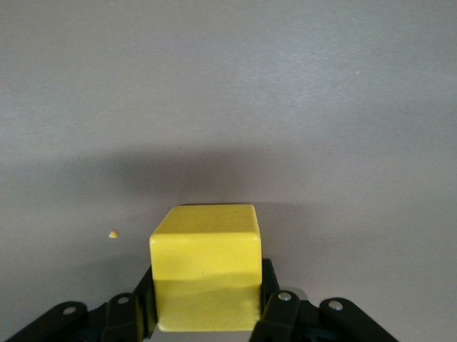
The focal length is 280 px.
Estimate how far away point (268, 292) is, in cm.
12.2
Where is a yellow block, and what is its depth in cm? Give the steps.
Location: (205, 246)
Edge pixels: (152, 269), (260, 266)
Span in the image = √((260 - 152)² + (269 - 266)²) = 108 px
Real span ≈ 4.9 cm
Distance = focal length · real span / span in the image = 280 · 4.9 / 108 = 12.7 cm
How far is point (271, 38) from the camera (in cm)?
14.7
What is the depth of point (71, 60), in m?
0.15
